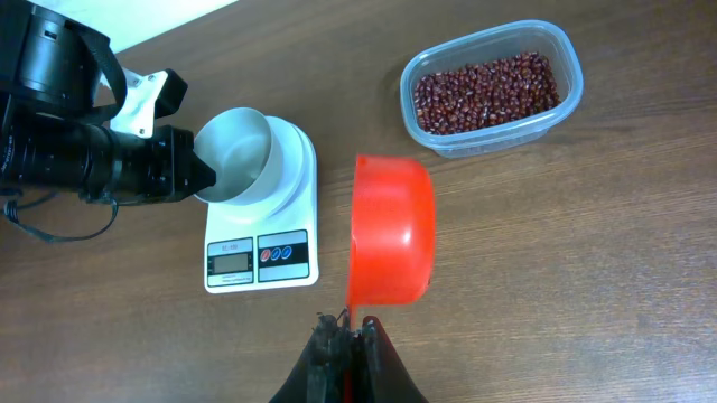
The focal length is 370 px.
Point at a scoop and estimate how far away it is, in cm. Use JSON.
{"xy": [392, 252], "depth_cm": 9.4}
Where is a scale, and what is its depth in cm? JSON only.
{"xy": [260, 239], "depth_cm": 44.0}
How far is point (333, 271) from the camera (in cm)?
41.7
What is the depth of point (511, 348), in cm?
33.2
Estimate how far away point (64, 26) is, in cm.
24.0
